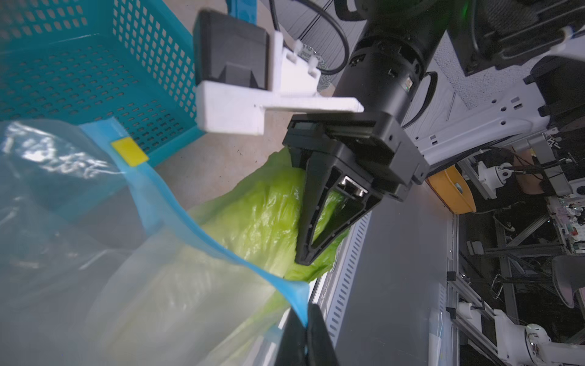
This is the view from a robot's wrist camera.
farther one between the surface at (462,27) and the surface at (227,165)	surface at (227,165)
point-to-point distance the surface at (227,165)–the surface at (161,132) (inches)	4.3
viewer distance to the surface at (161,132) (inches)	12.8
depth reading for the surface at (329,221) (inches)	6.3
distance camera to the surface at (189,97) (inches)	12.7
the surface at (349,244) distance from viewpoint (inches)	18.4
